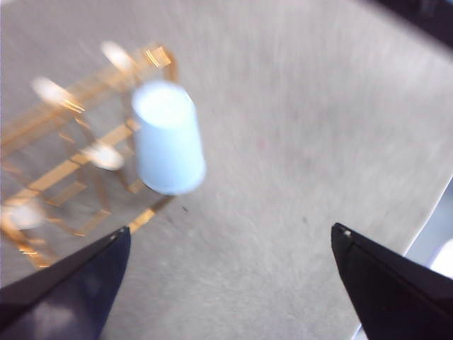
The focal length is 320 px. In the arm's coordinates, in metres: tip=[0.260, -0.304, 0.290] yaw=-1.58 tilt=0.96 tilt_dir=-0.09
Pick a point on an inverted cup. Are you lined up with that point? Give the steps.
Inverted cup: pixel (168, 137)
Spot straight below the gripper: (203, 333)
Error right in the image ~ -0.049 m
Error up in the image ~ 0.157 m
Image right, in the arm's axes = (cos(yaw), sin(yaw)) = (cos(-1.58), sin(-1.58)) = (-0.009, -1.000)
Image up, in the arm's axes = (-sin(yaw), cos(yaw)) = (1.000, -0.009)
Move = error right * image right + error up * image up = -0.049 * (-0.009, -1.000) + 0.157 * (1.000, -0.009) = (0.157, 0.048) m
Goal = tip + move = (0.260, -0.304) + (0.157, 0.048) = (0.417, -0.256) m
Distance to move = sqrt(0.157**2 + 0.048**2) = 0.164 m
Lined up (within 0.02 m)? 0.164 >= 0.02, so no
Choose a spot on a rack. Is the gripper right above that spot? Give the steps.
Rack: pixel (71, 171)
Spot straight below the gripper: (203, 333)
Error right in the image ~ -0.189 m
Error up in the image ~ 0.193 m
Image right, in the arm's axes = (cos(yaw), sin(yaw)) = (cos(-1.58), sin(-1.58)) = (-0.009, -1.000)
Image up, in the arm's axes = (-sin(yaw), cos(yaw)) = (1.000, -0.009)
Move = error right * image right + error up * image up = -0.189 * (-0.009, -1.000) + 0.193 * (1.000, -0.009) = (0.195, 0.187) m
Goal = tip + move = (0.260, -0.304) + (0.195, 0.187) = (0.455, -0.117) m
Distance to move = sqrt(0.195**2 + 0.187**2) = 0.270 m
Lined up (within 0.02 m)? 0.270 >= 0.02, so no
